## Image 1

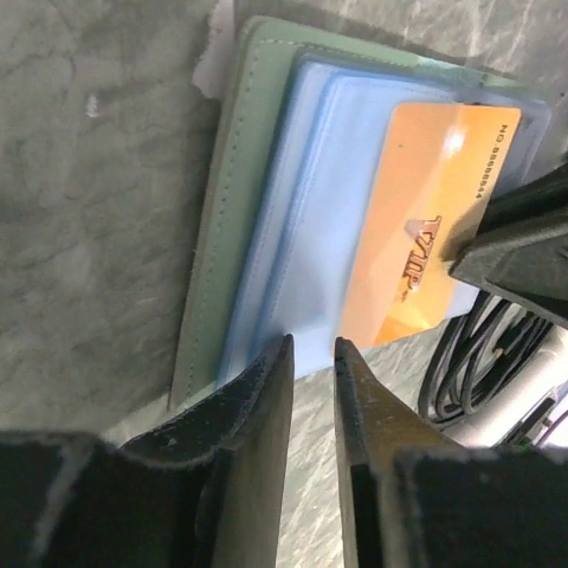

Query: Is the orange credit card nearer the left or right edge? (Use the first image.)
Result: right
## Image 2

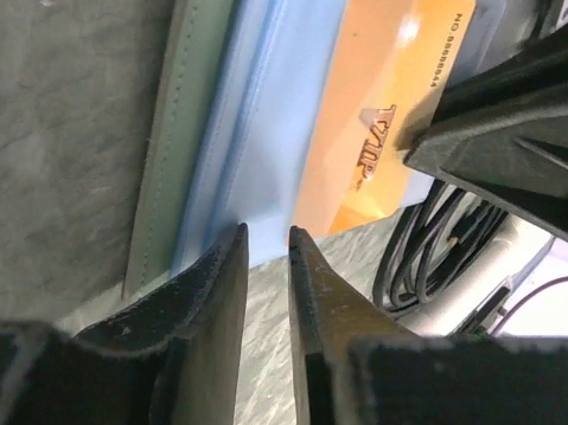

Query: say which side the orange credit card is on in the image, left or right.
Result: right
